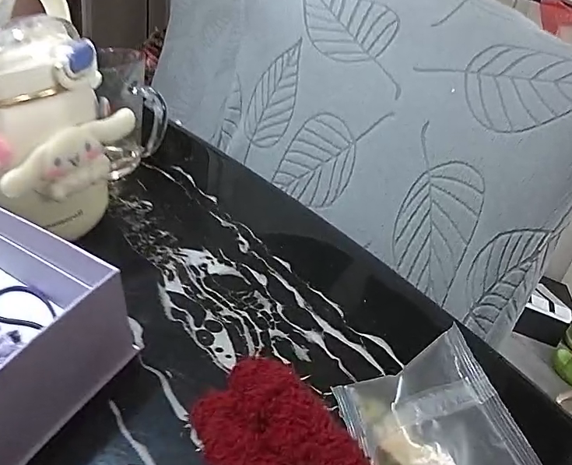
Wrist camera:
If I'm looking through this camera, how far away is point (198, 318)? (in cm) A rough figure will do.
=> approximately 28 cm
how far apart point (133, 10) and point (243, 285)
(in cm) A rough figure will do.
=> approximately 325 cm
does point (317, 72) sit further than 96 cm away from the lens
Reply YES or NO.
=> NO
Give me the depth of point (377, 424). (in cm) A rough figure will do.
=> approximately 20 cm
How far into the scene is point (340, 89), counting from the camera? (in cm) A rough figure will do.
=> approximately 48 cm
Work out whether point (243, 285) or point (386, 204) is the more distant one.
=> point (386, 204)
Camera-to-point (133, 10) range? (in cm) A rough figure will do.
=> approximately 294 cm
